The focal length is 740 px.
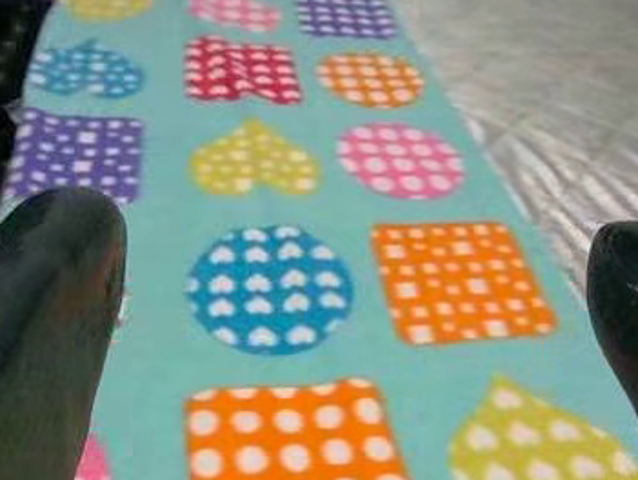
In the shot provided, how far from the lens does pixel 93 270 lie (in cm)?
8.8

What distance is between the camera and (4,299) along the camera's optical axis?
0.070 meters

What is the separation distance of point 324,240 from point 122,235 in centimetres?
54.6

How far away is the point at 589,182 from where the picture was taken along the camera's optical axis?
77.0 cm

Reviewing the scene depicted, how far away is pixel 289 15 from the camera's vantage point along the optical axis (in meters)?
0.978

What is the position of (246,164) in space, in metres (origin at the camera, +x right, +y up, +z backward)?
(-0.070, 0.074, -0.717)

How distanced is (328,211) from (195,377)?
0.222 m

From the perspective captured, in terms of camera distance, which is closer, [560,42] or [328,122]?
[328,122]

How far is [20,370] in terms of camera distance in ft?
0.218

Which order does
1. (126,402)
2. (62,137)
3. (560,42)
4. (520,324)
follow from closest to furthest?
1. (126,402)
2. (520,324)
3. (62,137)
4. (560,42)

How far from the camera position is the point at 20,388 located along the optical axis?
6.6cm

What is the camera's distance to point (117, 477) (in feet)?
1.497

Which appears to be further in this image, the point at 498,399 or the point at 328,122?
the point at 328,122

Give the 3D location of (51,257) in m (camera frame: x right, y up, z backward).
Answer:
(-0.028, -0.002, -0.078)

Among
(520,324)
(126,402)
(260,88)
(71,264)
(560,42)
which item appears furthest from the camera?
(560,42)

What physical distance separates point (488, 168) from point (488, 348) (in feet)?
0.823

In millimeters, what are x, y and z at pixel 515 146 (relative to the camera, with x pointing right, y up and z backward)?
(216, 103, -810)

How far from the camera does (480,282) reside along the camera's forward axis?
24.91 inches

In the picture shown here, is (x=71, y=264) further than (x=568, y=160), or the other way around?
(x=568, y=160)

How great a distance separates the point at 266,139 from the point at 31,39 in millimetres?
403

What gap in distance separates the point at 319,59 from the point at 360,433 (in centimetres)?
52.8

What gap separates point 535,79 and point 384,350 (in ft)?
1.727

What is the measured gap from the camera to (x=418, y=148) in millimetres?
780
